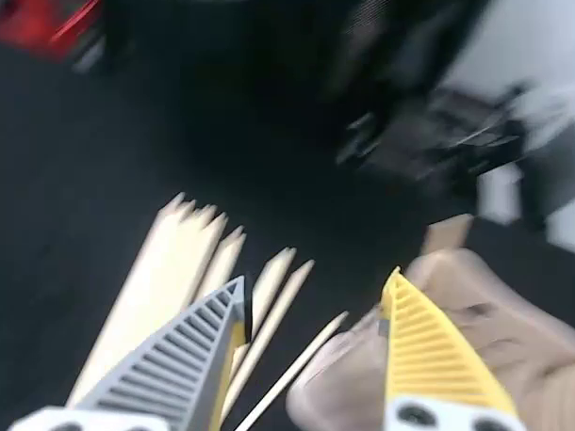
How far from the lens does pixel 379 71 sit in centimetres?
62.9

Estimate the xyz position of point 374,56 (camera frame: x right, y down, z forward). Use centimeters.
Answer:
(12.3, -22.4, 60.6)

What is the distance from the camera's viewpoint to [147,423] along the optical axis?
0.234 feet

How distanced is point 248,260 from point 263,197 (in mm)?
62

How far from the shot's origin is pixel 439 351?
0.097 meters

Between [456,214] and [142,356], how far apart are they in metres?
0.377

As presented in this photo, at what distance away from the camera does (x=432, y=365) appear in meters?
0.093

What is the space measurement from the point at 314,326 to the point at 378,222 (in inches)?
4.52

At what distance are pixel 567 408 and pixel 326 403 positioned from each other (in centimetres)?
18.9

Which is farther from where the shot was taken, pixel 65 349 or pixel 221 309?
pixel 65 349

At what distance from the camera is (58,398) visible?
27.4 cm

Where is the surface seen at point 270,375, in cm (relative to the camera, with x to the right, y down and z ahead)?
(-1.3, 11.4, 30.9)

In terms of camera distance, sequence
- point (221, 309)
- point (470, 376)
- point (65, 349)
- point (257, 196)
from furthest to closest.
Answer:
point (257, 196) > point (65, 349) > point (221, 309) > point (470, 376)

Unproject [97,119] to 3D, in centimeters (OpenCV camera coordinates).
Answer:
(-16.8, -8.5, 37.5)

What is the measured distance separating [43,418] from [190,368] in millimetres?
28

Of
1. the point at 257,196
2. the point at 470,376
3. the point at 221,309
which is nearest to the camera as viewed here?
the point at 470,376

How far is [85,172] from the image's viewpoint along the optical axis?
34.9 cm

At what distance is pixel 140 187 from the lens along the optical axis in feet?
1.161

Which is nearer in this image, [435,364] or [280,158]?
[435,364]

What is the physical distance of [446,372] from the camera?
91 mm

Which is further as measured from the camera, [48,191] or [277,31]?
[277,31]

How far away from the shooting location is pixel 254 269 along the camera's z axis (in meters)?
0.344
